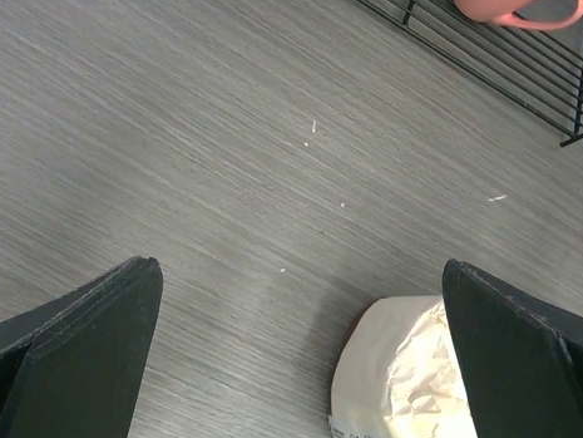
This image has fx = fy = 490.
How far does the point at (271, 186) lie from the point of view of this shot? Approximately 36.2 cm
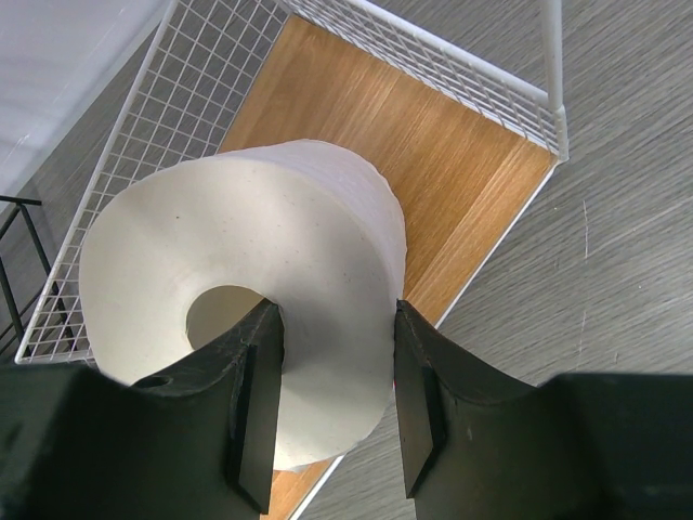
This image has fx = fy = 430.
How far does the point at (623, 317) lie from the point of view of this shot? Approximately 19.3 cm
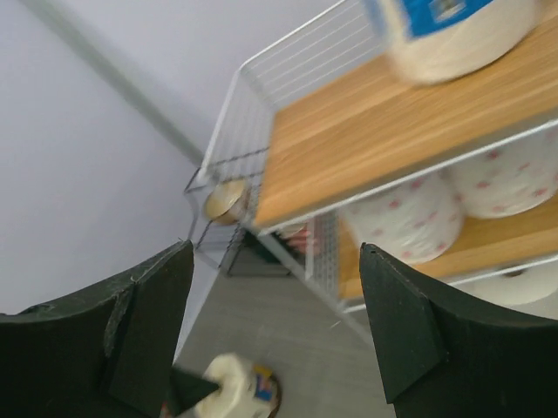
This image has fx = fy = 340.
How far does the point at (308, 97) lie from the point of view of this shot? Approximately 39.0 cm
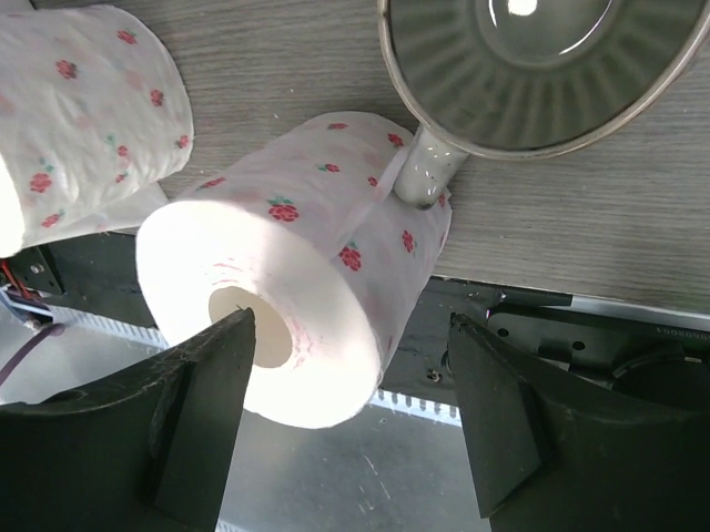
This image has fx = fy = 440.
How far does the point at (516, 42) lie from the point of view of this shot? Approximately 18.0 cm
